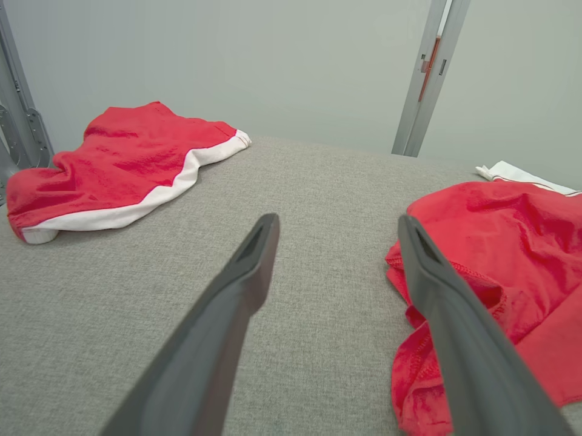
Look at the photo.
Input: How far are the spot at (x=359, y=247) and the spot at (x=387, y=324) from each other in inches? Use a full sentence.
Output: The direct distance between the spot at (x=359, y=247) and the spot at (x=387, y=324) works out to 3.0 inches.
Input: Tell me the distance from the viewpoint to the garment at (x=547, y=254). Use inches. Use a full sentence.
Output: The camera sees the garment at (x=547, y=254) at a depth of 10.1 inches.
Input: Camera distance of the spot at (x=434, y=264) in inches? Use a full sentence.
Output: Measured from the camera, the spot at (x=434, y=264) is 3.1 inches away.
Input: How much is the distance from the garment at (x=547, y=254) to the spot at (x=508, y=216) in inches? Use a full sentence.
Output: The distance of the garment at (x=547, y=254) from the spot at (x=508, y=216) is about 2.0 inches.
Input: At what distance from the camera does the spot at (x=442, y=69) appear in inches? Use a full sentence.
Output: The distance from the camera to the spot at (x=442, y=69) is 25.5 inches.
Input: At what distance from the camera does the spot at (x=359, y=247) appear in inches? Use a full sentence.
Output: Judging by eye, the spot at (x=359, y=247) is 10.6 inches from the camera.
